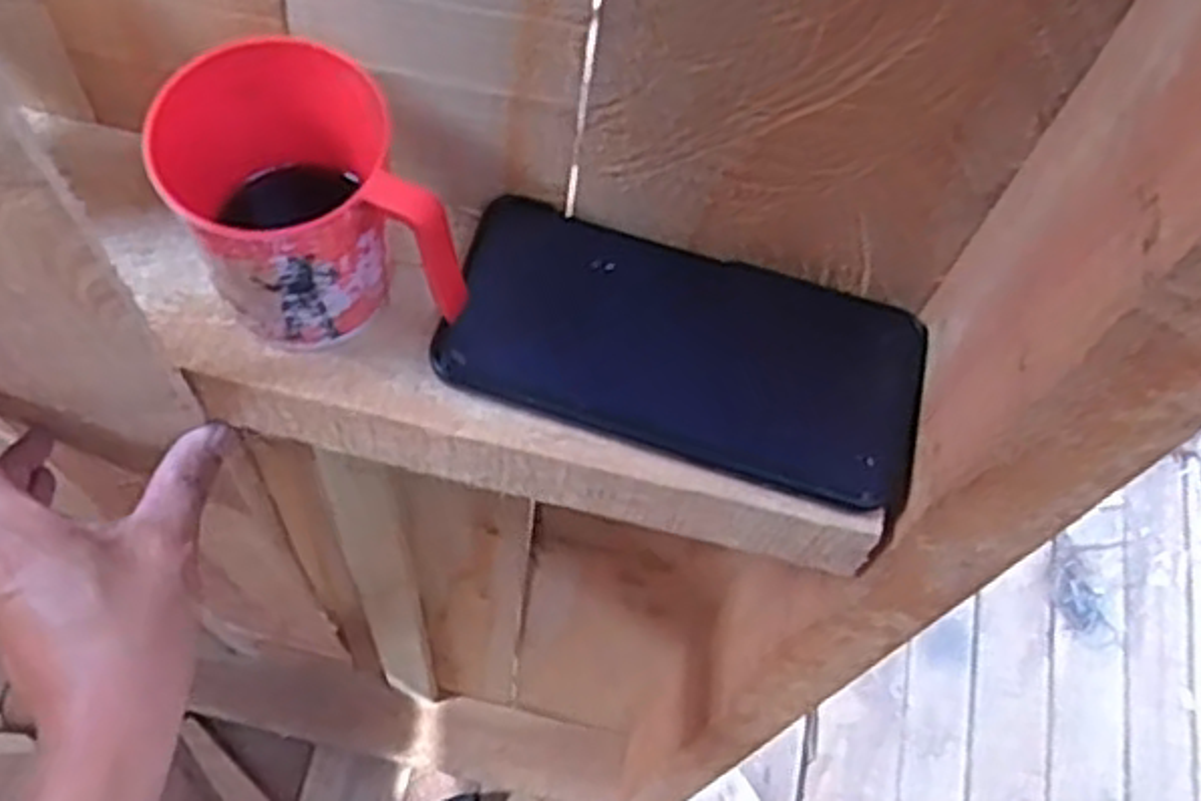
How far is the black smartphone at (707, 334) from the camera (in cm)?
39.3
